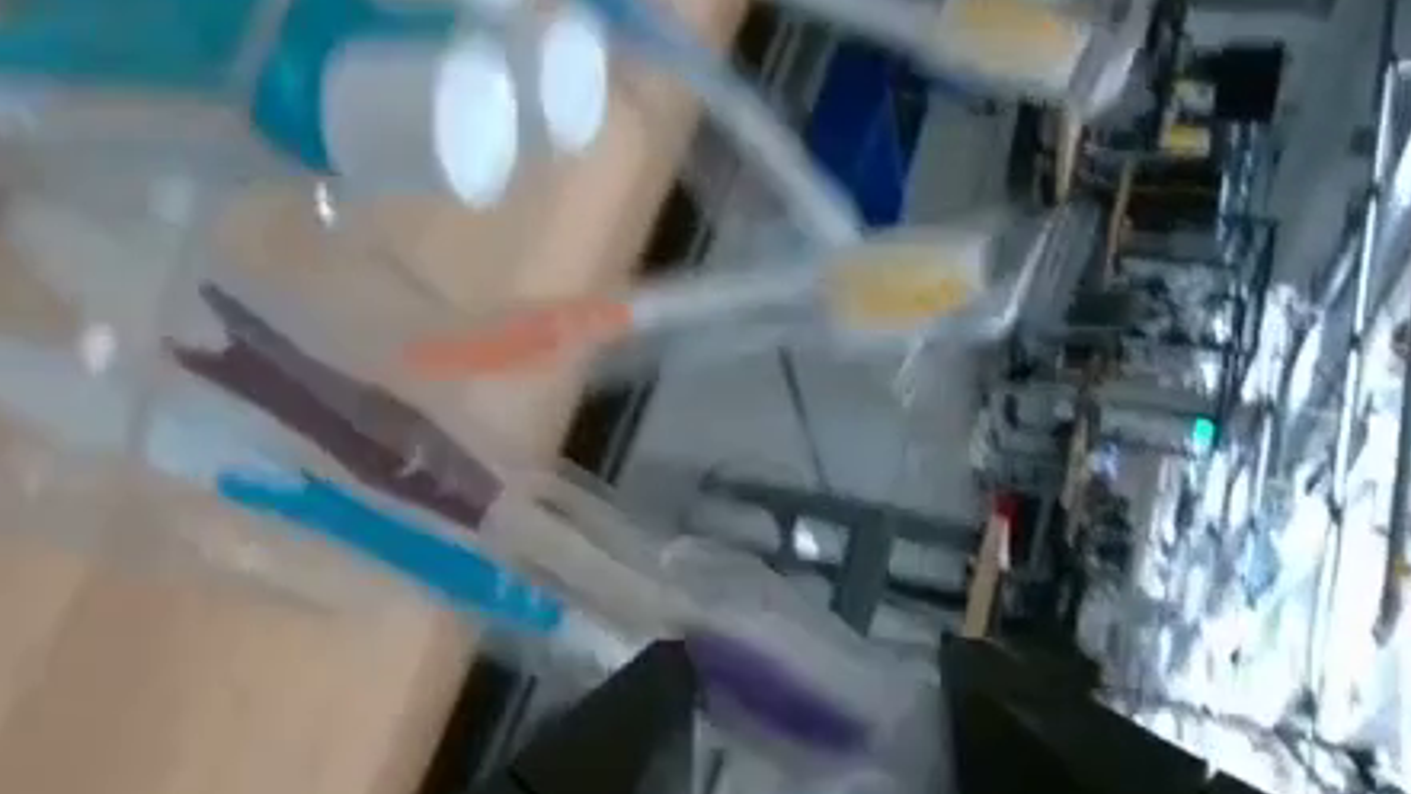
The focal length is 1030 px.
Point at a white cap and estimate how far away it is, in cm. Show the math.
Position in the image: (414, 94)
Edge pixels: (324, 121), (516, 121)
Size in the image = 516 − 324 = 192 px
Real size ≈ 2.9 cm
Depth = focal length × real size / size in the image = 1030 × 2.9 / 192 = 15.6 cm
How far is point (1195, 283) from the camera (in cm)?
418.2
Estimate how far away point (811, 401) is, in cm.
341.7
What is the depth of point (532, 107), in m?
0.170
